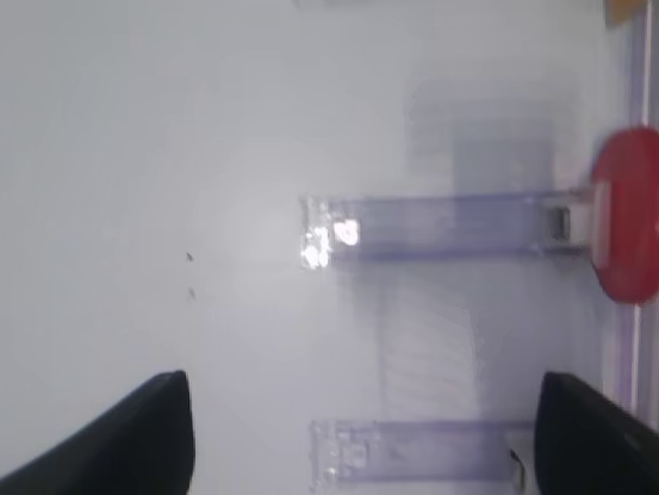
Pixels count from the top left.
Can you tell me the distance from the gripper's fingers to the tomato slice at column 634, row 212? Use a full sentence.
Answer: Right now, the tomato slice at column 634, row 212 is 0.182 meters from the gripper tips.
